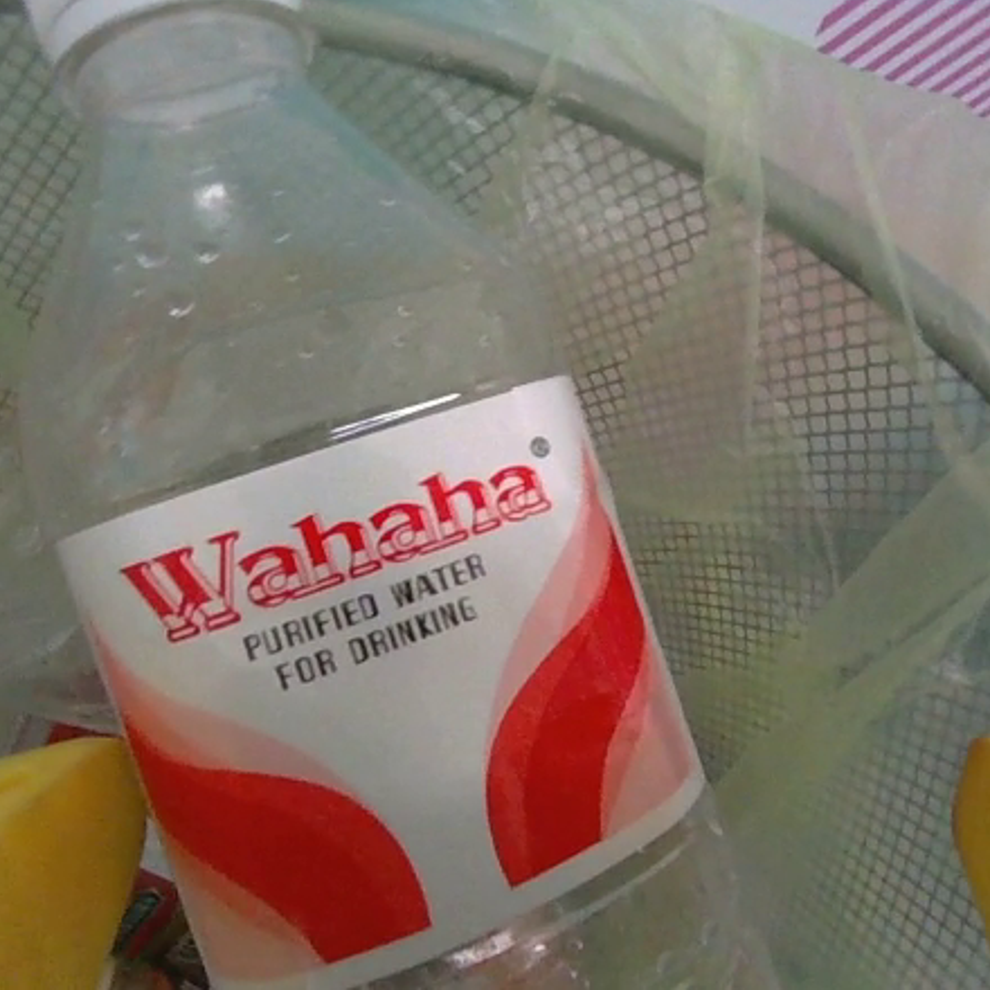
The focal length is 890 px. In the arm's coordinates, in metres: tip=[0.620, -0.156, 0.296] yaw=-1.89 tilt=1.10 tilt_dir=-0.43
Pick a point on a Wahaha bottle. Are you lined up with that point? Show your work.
Wahaha bottle: pixel (374, 655)
Spot straight below the gripper: (548, 787)
Offset right in the picture ≈ -0.020 m
Offset up in the picture ≈ 0.009 m
Picture right, in the arm's axes = (cos(yaw), sin(yaw)) = (cos(-1.89), sin(-1.89)) = (-0.314, -0.949)
Picture up, in the arm's axes = (-sin(yaw), cos(yaw)) = (0.949, -0.314)
Move = offset right × picture right + offset up × picture up = -0.020 × (-0.314, -0.949) + 0.009 × (0.949, -0.314) = (0.015, 0.016) m
Target = tip + move = (0.620, -0.156) + (0.015, 0.016) = (0.635, -0.140) m
Distance to move = √(0.015² + 0.016²) = 0.022 m
Lined up (within 0.02 m)? 0.022 ≥ 0.02, so no
